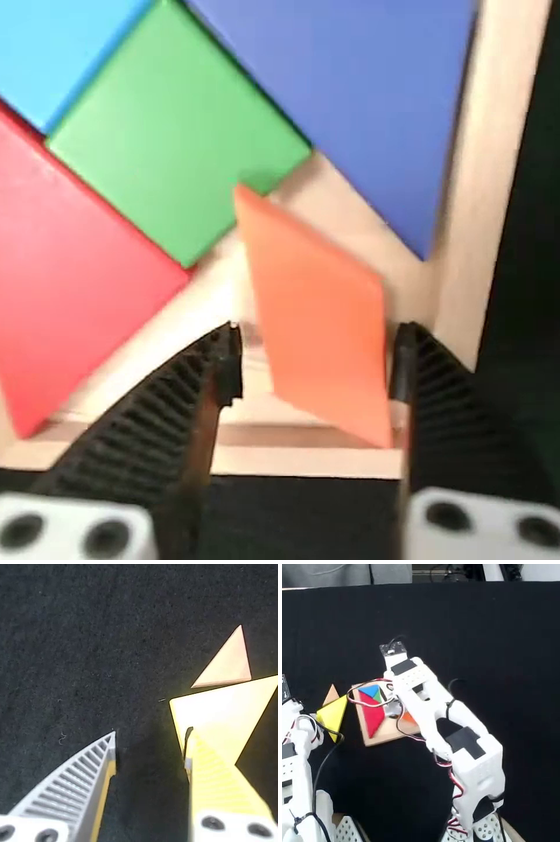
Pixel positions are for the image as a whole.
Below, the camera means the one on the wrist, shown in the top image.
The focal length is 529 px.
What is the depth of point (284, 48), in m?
0.092
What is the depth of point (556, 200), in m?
0.109
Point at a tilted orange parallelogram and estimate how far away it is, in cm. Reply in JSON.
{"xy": [316, 333], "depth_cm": 12.1}
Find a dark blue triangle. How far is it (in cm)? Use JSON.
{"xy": [375, 82], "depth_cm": 9.4}
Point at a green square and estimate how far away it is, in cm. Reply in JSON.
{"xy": [171, 145], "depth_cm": 10.0}
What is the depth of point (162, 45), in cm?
9.2
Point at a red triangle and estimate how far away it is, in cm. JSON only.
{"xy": [49, 245], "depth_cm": 11.2}
